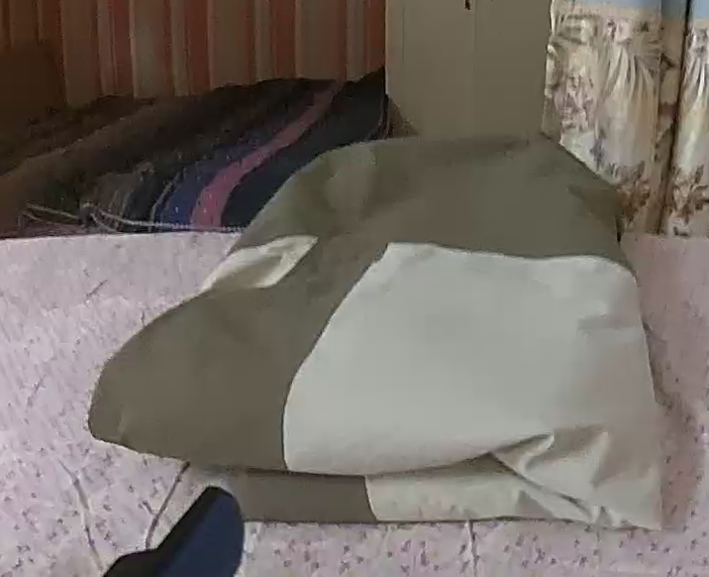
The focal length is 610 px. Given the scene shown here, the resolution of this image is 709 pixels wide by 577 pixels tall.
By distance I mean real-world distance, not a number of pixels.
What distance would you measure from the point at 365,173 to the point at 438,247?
0.112 meters

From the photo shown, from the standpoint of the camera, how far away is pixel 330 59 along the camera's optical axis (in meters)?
3.143

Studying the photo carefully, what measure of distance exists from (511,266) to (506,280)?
0.018 meters

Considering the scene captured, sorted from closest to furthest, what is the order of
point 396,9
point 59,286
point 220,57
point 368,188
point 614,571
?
point 614,571 → point 368,188 → point 59,286 → point 396,9 → point 220,57

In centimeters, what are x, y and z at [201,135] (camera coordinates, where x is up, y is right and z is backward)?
(52.8, -55.2, -205.5)

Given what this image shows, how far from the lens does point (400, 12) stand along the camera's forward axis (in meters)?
2.447

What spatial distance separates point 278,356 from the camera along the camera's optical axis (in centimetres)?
28.8

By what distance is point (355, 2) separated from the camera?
2980mm

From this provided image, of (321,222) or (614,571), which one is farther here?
(321,222)

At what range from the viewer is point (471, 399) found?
0.251 metres

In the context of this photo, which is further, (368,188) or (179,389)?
(368,188)

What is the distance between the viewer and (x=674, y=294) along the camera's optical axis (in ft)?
1.482

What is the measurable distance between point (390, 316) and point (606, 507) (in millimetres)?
139

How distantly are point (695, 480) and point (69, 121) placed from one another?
311.9cm

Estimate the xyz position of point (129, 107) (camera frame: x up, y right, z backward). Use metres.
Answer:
(0.919, -1.203, -2.929)

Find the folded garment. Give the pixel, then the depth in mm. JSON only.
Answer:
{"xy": [429, 343], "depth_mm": 282}

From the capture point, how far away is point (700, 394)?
33.2 cm

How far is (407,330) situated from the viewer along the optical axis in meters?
0.292
